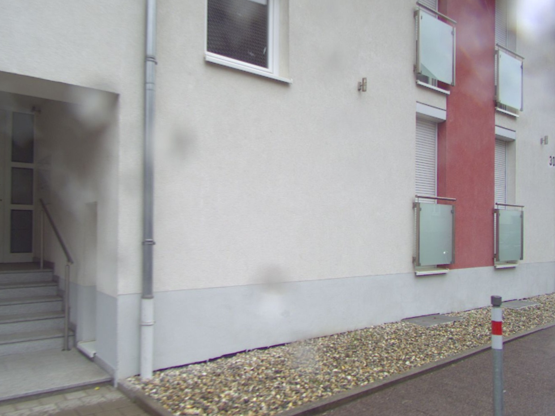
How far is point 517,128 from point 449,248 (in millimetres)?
3356

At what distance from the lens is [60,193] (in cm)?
561

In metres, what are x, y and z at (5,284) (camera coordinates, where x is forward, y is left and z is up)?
(5.23, 3.46, -0.93)

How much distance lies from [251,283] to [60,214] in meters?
2.74

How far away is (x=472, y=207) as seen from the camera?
8.29 metres

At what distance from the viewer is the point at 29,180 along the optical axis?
678cm

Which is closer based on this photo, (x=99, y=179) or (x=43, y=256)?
(x=99, y=179)

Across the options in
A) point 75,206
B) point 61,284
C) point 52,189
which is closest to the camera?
point 75,206

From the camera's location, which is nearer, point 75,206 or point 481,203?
point 75,206

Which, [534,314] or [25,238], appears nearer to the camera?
[25,238]

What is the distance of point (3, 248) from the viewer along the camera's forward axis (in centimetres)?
644

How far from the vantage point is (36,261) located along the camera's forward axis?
6582mm

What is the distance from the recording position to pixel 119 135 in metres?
4.02

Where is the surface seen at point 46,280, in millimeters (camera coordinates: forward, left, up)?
(5569, 3093, -933)

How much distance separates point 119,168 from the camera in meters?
4.01

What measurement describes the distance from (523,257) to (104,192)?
851 centimetres

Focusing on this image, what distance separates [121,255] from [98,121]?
1.46 m

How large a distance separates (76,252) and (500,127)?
25.7 feet

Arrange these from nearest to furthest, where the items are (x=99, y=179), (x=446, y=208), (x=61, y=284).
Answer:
(x=99, y=179)
(x=61, y=284)
(x=446, y=208)

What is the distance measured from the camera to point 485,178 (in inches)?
339

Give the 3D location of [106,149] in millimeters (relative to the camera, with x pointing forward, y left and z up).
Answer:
(4286, 1716, 571)

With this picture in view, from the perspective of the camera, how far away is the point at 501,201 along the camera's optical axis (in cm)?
876

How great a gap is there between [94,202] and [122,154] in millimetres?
881
